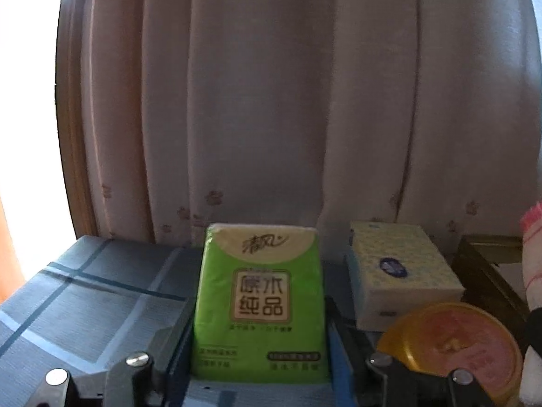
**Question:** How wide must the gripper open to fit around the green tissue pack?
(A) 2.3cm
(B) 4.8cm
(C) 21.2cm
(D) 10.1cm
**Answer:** B

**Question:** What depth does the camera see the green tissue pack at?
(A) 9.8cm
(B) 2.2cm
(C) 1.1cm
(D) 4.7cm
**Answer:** A

